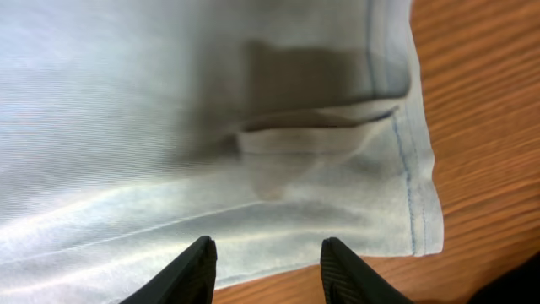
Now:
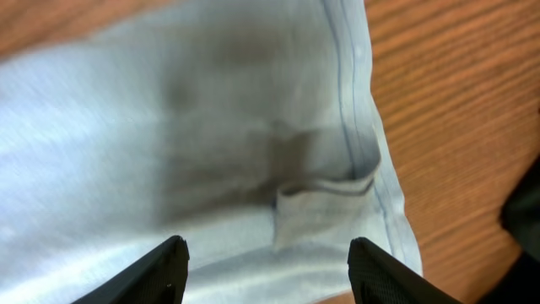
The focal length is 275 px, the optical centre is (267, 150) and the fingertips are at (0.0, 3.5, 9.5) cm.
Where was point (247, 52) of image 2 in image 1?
out of view
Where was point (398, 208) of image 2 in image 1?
[425, 171]
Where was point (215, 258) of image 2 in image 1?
[213, 210]
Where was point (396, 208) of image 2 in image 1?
[423, 171]
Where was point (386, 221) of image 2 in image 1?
[408, 185]
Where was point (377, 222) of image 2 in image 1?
[398, 185]
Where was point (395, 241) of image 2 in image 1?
[416, 210]
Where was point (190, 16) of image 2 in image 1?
out of view
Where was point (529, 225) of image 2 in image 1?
out of view
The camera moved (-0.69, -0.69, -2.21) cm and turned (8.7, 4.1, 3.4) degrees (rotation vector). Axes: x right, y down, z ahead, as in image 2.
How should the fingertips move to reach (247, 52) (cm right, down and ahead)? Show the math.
Same point in image 1: out of view, so can't triangulate
Estimated depth ≈ 13.0 cm
Right of the camera = (x - centre x) · depth / focal length = (247 - 267) · 13.0 / 275 = -0.9 cm
Down from the camera = (y - centre y) · depth / focal length = (52 - 150) · 13.0 / 275 = -4.6 cm
From the fingertips = (right, down, depth) - fingertips = (-0.9, -4.6, 13.0) - (0.0, 3.5, 9.5) = (-0.9, -8.1, 3.5) cm
Would the fingertips close on that exact spot? no
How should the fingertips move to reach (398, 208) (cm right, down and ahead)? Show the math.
Same point in image 1: (425, 171)
Lens distortion: small
With the camera's turn undone = (425, 171) rotated by (-8.7, -4.1, -3.4) degrees = (405, 203)
Disparity in x = 405 - 398 = 7 px, too small to triangulate
Estimated depth ≈ 16.3 cm
Right of the camera = (x - centre x) · depth / focal length = (398 - 267) · 16.3 / 275 = 7.8 cm
Down from the camera = (y - centre y) · depth / focal length = (208 - 150) · 16.3 / 275 = 3.4 cm
From the fingertips = (right, down, depth) - fingertips = (7.8, 3.4, 16.3) - (0.0, 3.5, 9.5) = (7.8, -0.1, 6.8) cm
Would the fingertips close on that exact spot? no
